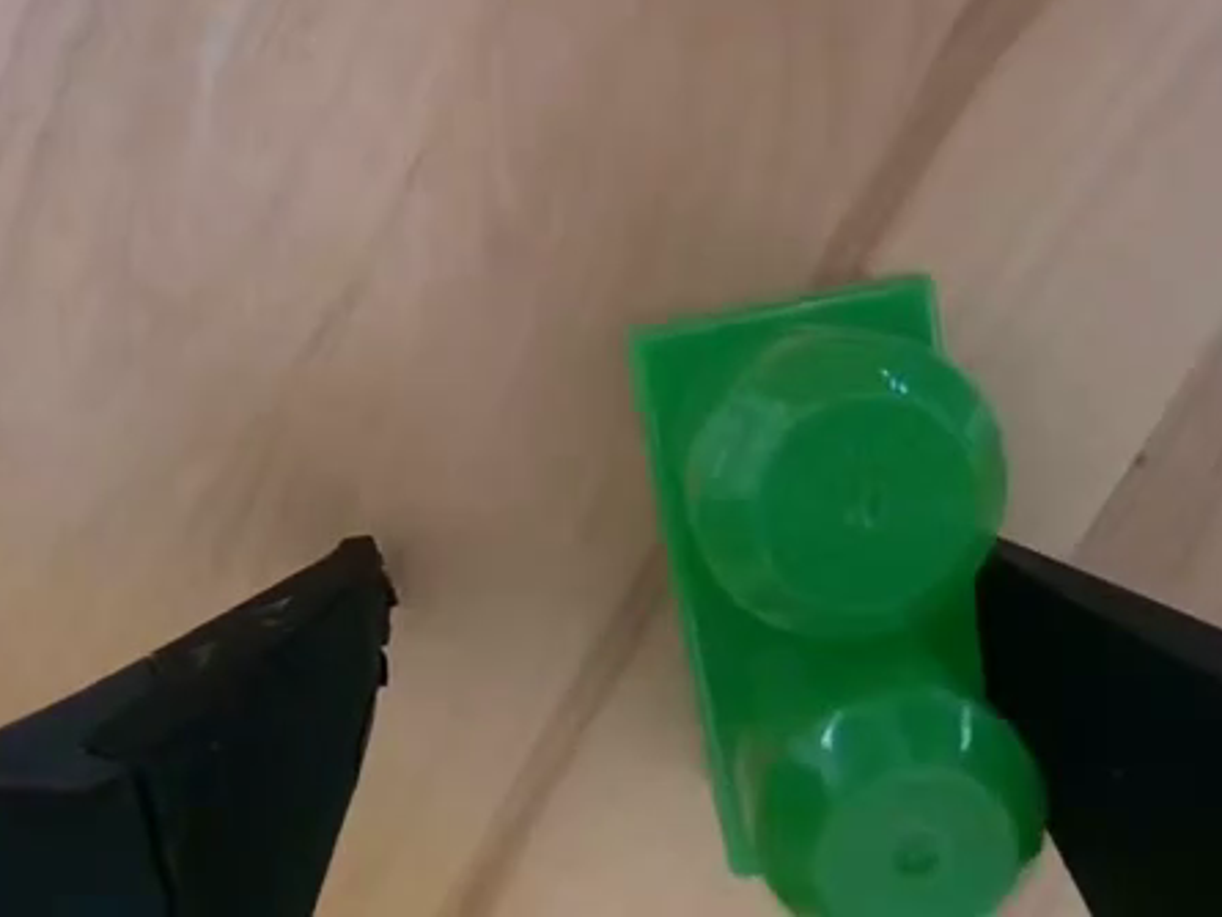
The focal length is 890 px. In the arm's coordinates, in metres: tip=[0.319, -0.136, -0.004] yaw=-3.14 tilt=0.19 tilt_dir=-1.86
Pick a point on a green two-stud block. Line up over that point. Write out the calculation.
Green two-stud block: at (841, 561)
Where the gripper would land: (669, 587)
Gap right in the image ≈ 0.010 m
Gap up in the image ≈ 0.014 m
Image right, in the arm's axes = (cos(yaw), sin(yaw)) = (cos(-3.14), sin(-3.14)) = (-1.000, -0.002)
Image up, in the arm's axes = (-sin(yaw), cos(yaw)) = (0.002, -1.000)
Move = gap right * image right + gap up * image up = 0.010 * (-1.000, -0.002) + 0.014 * (0.002, -1.000) = (-0.010, -0.014) m
New position = tip + move = (0.319, -0.136) + (-0.010, -0.014) = (0.309, -0.150) m
Distance to move = sqrt((-0.010)^2 + (-0.014)^2) = 0.017 m
Lined up to begin with (within 0.02 m)? 0.017 < 0.02, so yes
